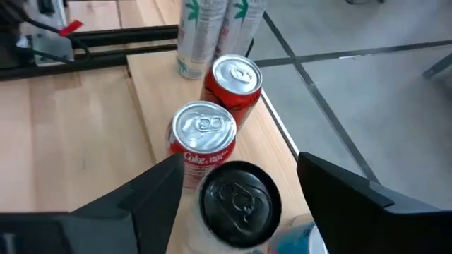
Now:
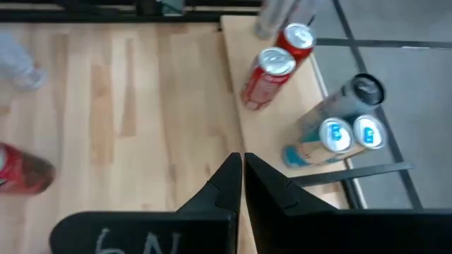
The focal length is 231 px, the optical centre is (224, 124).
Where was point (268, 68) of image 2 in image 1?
[191, 143]
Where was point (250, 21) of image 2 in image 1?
[169, 58]
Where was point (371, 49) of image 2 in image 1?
[312, 63]
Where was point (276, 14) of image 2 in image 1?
[199, 44]
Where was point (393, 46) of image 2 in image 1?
[331, 57]
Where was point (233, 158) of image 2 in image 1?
on the gripper
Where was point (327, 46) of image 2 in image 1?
[272, 67]
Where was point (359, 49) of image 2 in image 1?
[302, 64]
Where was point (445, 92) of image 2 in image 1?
[384, 93]
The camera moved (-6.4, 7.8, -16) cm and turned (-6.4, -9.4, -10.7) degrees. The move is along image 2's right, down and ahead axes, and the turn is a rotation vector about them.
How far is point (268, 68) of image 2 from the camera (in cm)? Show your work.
In image 1: (191, 143)
Lens distortion: small
Corrected for the turn = (191, 143) rotated by (6.4, 9.4, 10.7) degrees = (228, 114)
Shift in y = 114 - 68 = 46 px
Pixels from centre = 114 - 124 = -10 px
Depth = (focal length · move down - pixels from centre · move ahead) / shift = (231 · 7.8 - (-10) · (-16)) / 46 = (1801.8 - 160) / 46 = 1641.8 / 46 = 35.7 cm
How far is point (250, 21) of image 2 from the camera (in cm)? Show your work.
In image 1: (169, 58)
Lens distortion: small
Corrected for the turn = (169, 58) rotated by (6.4, 9.4, 10.7) degrees = (222, 25)
Shift in x = 222 - 250 = -28 px
Pixels from centre = 222 - 224 = -2 px
Depth = (focal length · move right - pixels from centre · move ahead) / shift = (231 · (-6.4) - (-2) · (-16)) / (-28) = (-1478.4 - 32) / (-28) = -1510.4 / (-28) = 53.9 cm
